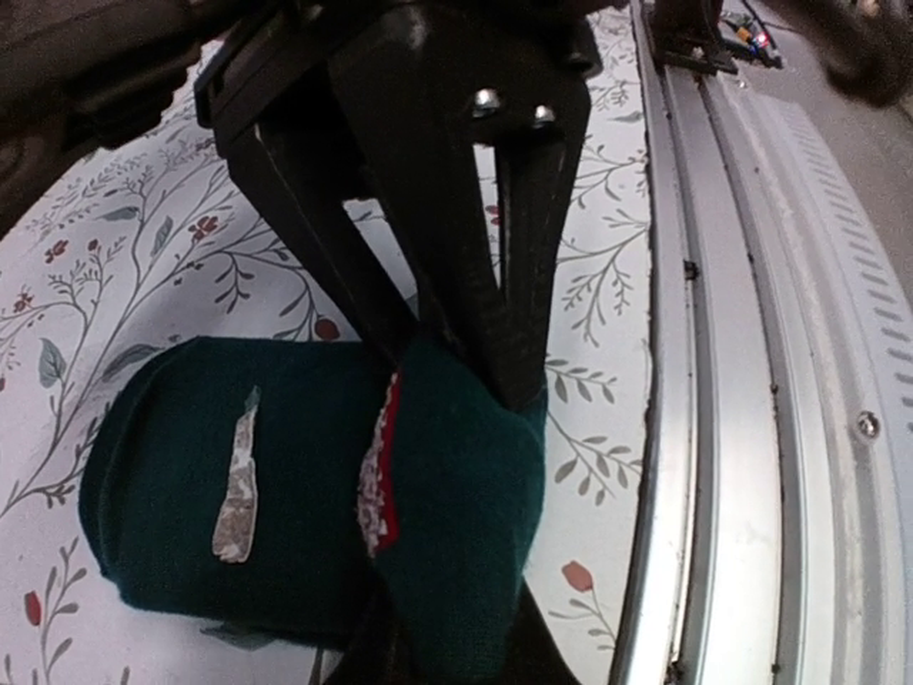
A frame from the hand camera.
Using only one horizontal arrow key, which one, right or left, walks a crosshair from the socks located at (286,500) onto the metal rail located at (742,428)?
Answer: Right.
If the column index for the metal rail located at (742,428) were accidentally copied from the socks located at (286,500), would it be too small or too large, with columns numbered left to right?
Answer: Too small.
